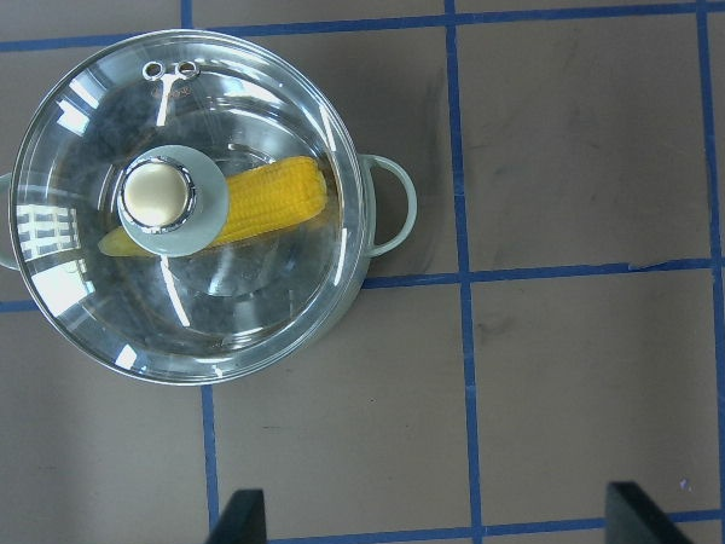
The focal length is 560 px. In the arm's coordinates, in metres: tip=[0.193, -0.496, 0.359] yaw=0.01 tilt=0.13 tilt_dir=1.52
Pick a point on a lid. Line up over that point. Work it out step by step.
Lid: at (173, 162)
Spot straight below the gripper: (401, 366)
Error right in the image: about -0.134 m
Error up in the image: about 0.139 m
Image right, in the arm's axes = (cos(yaw), sin(yaw)) = (cos(0.01), sin(0.01)) = (1.000, 0.010)
Image up, in the arm's axes = (-sin(yaw), cos(yaw)) = (-0.010, 1.000)
Move = error right * image right + error up * image up = -0.134 * (1.000, 0.010) + 0.139 * (-0.010, 1.000) = (-0.135, 0.138) m
Goal = tip + move = (0.193, -0.496) + (-0.135, 0.138) = (0.058, -0.358) m
Distance to move = sqrt((-0.135)^2 + 0.138^2) = 0.193 m
Lined up to begin with (within 0.02 m)? 0.193 >= 0.02, so no
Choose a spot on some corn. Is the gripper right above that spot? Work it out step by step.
Corn: at (274, 196)
Spot straight below the gripper: (401, 366)
Error right in the image: about -0.095 m
Error up in the image: about 0.138 m
Image right, in the arm's axes = (cos(yaw), sin(yaw)) = (cos(0.01), sin(0.01)) = (1.000, 0.010)
Image up, in the arm's axes = (-sin(yaw), cos(yaw)) = (-0.010, 1.000)
Move = error right * image right + error up * image up = -0.095 * (1.000, 0.010) + 0.138 * (-0.010, 1.000) = (-0.096, 0.137) m
Goal = tip + move = (0.193, -0.496) + (-0.096, 0.137) = (0.097, -0.359) m
Distance to move = sqrt((-0.096)^2 + 0.137^2) = 0.167 m
Lined up (within 0.02 m)? 0.167 >= 0.02, so no
